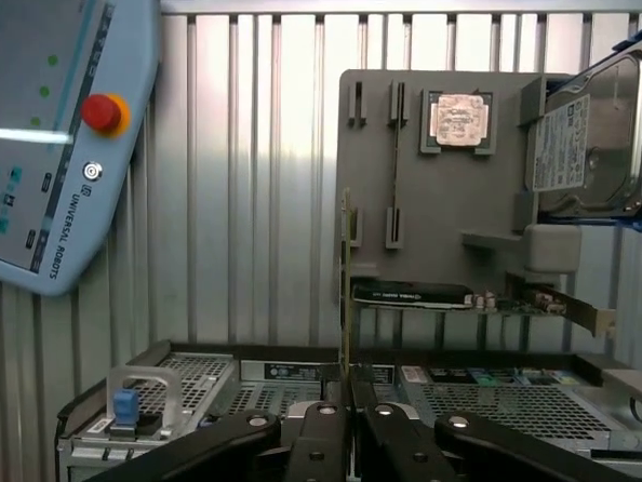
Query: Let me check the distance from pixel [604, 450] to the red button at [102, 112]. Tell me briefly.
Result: About 427 millimetres, straight-line.
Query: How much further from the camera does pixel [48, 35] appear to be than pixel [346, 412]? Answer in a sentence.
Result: Pixel [48, 35] sits 258 millimetres further back.
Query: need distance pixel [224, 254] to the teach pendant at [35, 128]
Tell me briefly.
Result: About 200 millimetres, straight-line.
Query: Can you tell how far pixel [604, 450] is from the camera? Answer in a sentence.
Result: It's 250 millimetres away.
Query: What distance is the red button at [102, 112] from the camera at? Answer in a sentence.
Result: The red button at [102, 112] sits about 345 millimetres away.
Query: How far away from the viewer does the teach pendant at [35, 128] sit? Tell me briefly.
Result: Depth: 373 millimetres.
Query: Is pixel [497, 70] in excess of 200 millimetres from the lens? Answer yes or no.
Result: yes
